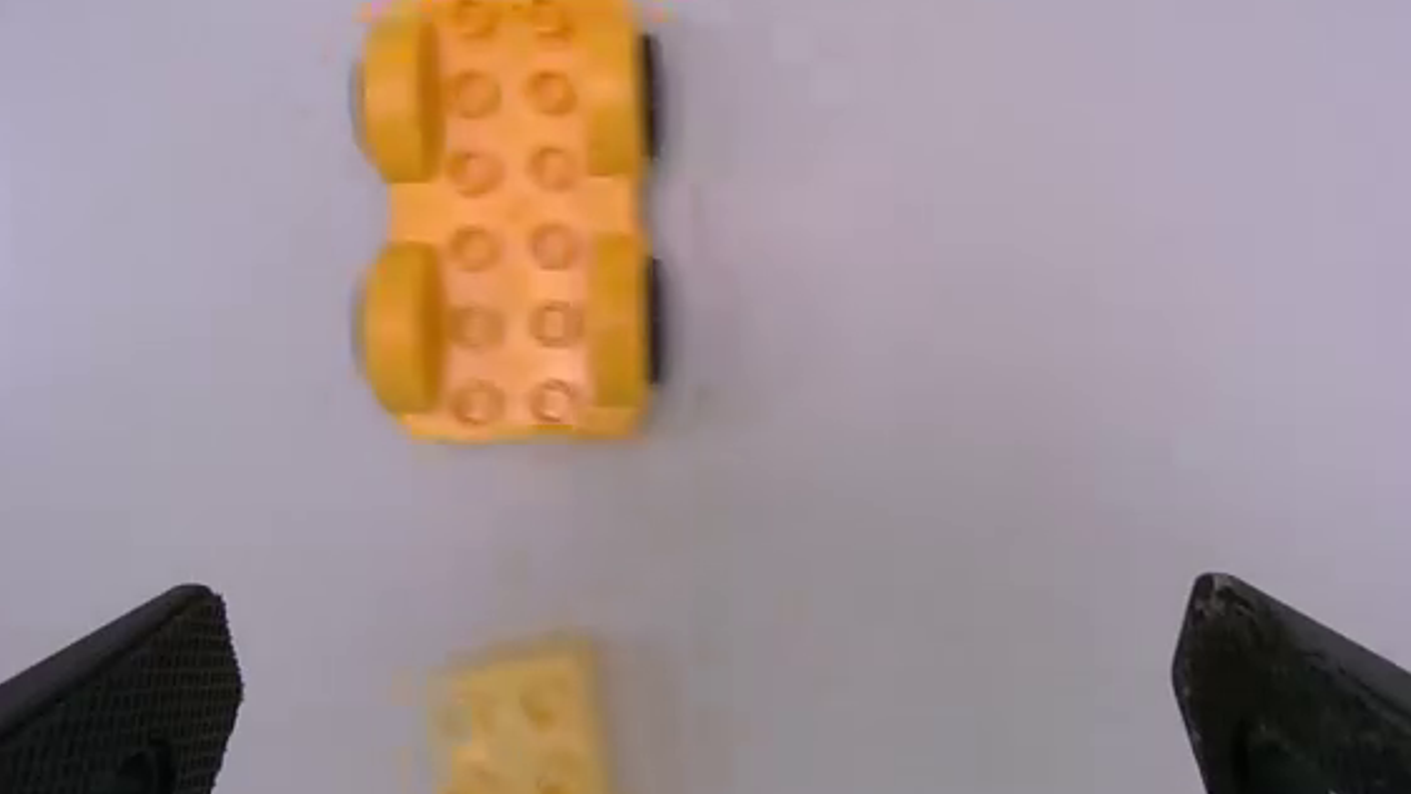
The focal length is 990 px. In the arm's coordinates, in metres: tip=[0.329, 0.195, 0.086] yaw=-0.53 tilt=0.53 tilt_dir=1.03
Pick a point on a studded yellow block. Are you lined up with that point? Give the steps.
Studded yellow block: at (500, 99)
Going straight down, the gripper lands at: (701, 474)
Offset right in the picture ≈ -0.040 m
Offset up in the picture ≈ 0.078 m
Picture right, in the arm's axes = (cos(yaw), sin(yaw)) = (cos(-0.53), sin(-0.53)) = (0.863, -0.506)
Picture up, in the arm's axes = (-sin(yaw), cos(yaw)) = (0.506, 0.863)
Move = offset right · picture right + offset up · picture up = -0.040 · (0.863, -0.506) + 0.078 · (0.506, 0.863) = (0.005, 0.088) m
Goal = tip + move = (0.329, 0.195) + (0.005, 0.088) = (0.334, 0.283) m
Distance to move = √(0.005² + 0.088²) = 0.088 m
Lined up (within 0.02 m)? 0.088 ≥ 0.02, so no
